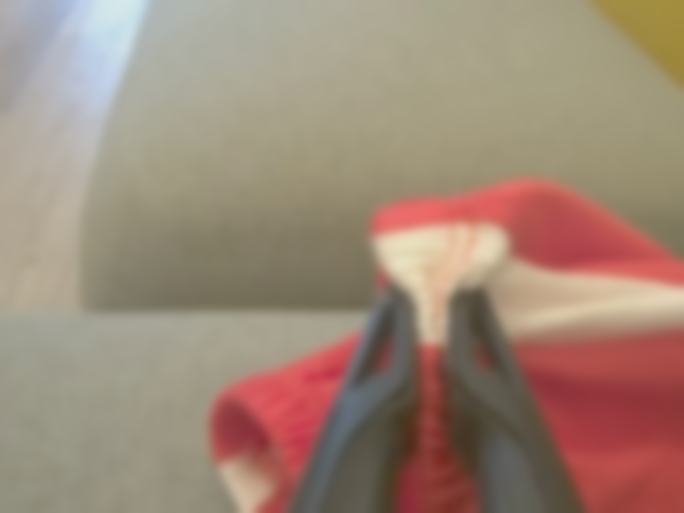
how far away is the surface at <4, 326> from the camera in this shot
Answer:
Its depth is about 256mm.
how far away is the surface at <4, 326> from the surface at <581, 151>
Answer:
Straight line: 378mm.
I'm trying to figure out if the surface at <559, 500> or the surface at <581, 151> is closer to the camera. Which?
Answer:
The surface at <559, 500> is the nearer one.
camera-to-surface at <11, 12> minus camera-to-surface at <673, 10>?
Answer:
652mm.
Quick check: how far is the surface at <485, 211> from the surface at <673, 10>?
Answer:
Best guess: 709mm.
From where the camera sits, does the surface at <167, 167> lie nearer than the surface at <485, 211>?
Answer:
No.
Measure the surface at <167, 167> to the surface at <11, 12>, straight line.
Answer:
About 1166mm apart.
